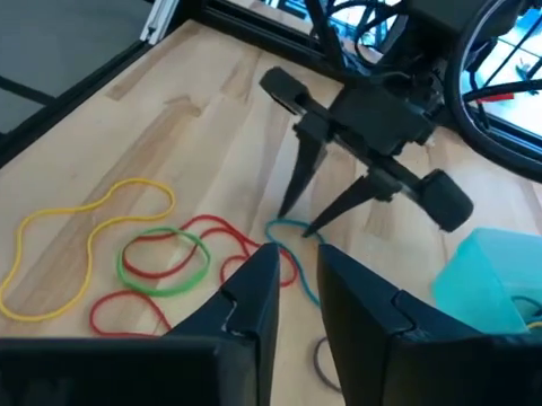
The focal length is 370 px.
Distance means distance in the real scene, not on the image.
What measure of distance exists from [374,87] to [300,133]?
76mm

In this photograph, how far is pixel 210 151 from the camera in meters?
0.347

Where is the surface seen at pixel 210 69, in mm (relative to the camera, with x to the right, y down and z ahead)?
(-74, -164, 451)

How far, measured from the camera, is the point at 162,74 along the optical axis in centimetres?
40.8

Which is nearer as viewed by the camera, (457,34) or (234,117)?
(457,34)

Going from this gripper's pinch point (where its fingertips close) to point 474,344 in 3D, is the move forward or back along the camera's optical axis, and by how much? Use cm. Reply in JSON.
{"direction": "back", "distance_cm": 6.6}

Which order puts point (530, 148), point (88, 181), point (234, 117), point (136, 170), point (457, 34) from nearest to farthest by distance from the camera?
point (457, 34)
point (88, 181)
point (136, 170)
point (234, 117)
point (530, 148)

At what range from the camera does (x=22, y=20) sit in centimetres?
182.3

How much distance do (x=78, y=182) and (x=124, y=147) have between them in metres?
0.055

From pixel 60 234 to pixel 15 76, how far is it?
1710 millimetres

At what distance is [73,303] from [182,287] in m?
0.065

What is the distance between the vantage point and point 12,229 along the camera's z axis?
0.778ft

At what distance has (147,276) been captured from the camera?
0.245 meters

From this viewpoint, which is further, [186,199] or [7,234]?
[186,199]

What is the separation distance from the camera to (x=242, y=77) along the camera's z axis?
46.0cm

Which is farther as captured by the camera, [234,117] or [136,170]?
[234,117]

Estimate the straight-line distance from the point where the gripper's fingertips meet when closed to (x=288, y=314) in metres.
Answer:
0.161

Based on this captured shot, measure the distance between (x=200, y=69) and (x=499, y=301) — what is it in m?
0.386

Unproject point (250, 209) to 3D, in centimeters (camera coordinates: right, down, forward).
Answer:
(-1.8, 0.5, 31.5)

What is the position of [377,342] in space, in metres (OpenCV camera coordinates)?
(0.019, 0.025, 0.067)

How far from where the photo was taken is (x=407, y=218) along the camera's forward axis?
0.374 metres

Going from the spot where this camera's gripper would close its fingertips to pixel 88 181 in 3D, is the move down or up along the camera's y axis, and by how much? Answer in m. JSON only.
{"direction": "up", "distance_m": 0.035}

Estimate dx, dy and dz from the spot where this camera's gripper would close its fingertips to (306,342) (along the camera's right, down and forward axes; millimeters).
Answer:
(14, 76, 140)

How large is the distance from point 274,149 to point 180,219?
0.140 meters

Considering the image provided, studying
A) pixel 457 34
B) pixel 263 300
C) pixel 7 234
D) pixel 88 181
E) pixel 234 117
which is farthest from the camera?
pixel 234 117

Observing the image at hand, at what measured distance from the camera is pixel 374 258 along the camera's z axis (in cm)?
32.2

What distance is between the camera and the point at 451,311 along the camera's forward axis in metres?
0.294
